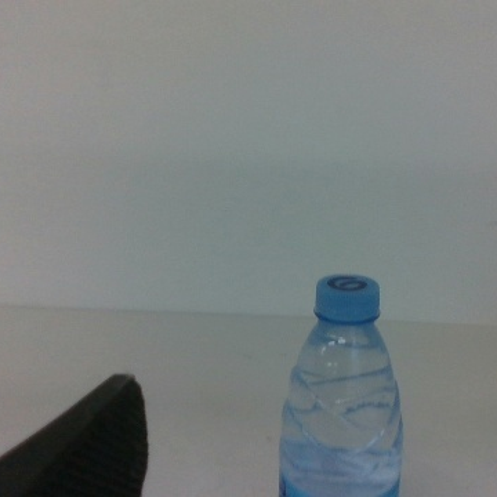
(1) Can I get the width of the blue cap at pixel (347, 294)? A rough figure will do.
Solution: about 0.03 metres
